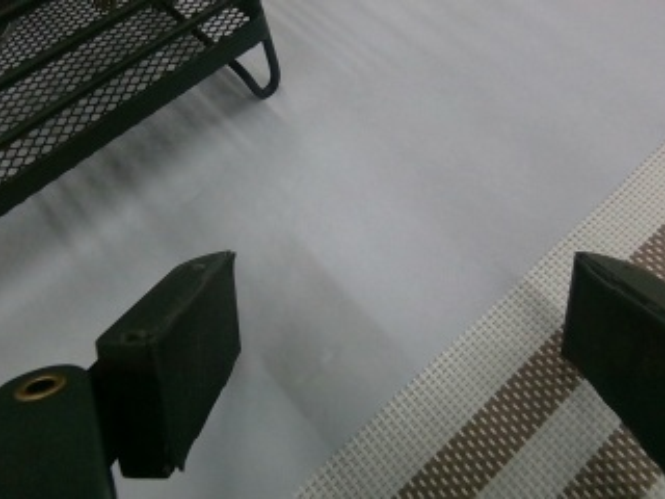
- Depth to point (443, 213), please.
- 12.1 centimetres.
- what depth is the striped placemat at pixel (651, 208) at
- 11.3 centimetres.
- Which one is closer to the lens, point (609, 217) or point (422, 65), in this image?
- Point (609, 217).
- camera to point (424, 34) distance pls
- 15.0 centimetres.
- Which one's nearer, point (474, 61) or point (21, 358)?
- Point (21, 358).
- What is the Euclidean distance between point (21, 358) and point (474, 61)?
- 15.5 centimetres.
